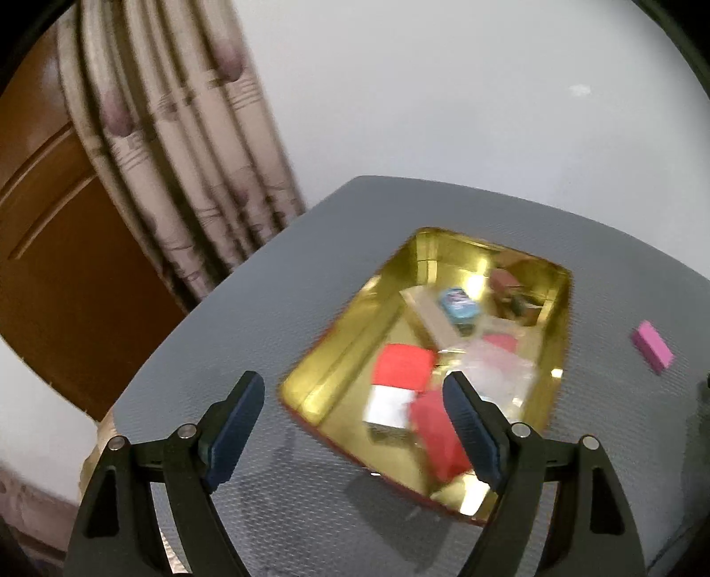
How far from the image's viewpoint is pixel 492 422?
72 mm

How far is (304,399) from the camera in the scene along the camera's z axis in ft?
0.66

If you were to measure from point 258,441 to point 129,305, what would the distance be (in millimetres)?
558

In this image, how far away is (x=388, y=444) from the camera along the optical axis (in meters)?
0.18

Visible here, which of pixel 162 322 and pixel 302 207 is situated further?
pixel 302 207

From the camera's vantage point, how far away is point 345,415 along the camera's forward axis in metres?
0.21

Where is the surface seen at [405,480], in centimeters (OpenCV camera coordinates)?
(3.8, 13.1, 16.0)

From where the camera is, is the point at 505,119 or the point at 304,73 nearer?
the point at 505,119

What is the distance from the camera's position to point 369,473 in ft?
0.55

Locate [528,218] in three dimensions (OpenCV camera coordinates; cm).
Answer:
(25.2, -11.0, 32.4)

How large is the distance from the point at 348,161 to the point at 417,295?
1.457ft

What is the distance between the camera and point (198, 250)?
617 mm

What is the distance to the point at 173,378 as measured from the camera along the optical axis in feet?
0.88

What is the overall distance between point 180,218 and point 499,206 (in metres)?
0.68

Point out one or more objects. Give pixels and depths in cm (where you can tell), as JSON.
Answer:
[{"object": "white block", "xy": [388, 406], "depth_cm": 17.3}, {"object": "white wall", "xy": [444, 89], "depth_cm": 34.3}, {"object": "patterned curtain", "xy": [178, 156], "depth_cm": 47.4}, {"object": "red block", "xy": [402, 366], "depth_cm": 19.8}, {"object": "wooden door", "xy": [53, 249]}, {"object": "toffee tin", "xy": [560, 320], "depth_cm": 18.6}]

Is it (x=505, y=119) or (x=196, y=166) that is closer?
(x=505, y=119)

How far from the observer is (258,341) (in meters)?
0.28

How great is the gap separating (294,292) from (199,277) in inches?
17.45
